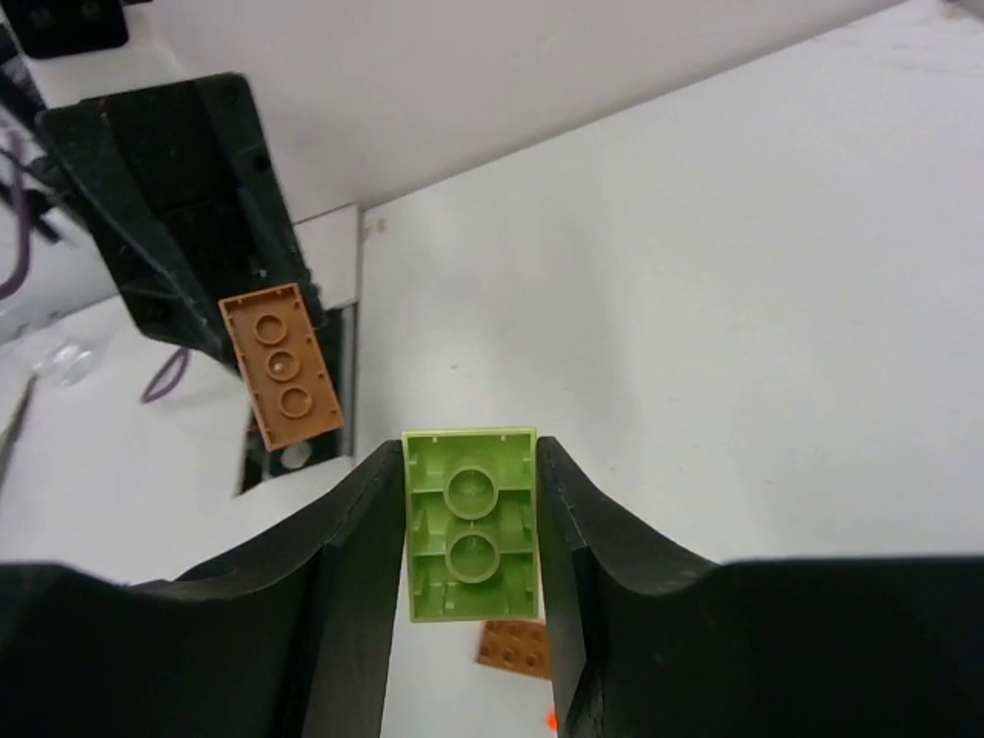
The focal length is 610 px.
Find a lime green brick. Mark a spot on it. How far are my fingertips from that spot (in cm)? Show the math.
Where the fingertips would meet: pixel (473, 451), depth ≈ 14.9 cm
Lime green brick: pixel (469, 477), depth ≈ 14.8 cm
Forward = object depth - fingertip depth = 14.8 - 14.9 = -0.1 cm
Right of the fingertips ≈ -0.1 cm
Down from the fingertips ≈ 0.6 cm
Total distance = sqrt(forward^2 + right^2 + down^2) = sqrt((-0.1)^2 + (-0.1)^2 + 0.6^2) = 0.6 cm
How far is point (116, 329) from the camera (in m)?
0.83
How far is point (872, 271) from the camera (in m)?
0.48
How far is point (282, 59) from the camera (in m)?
0.65
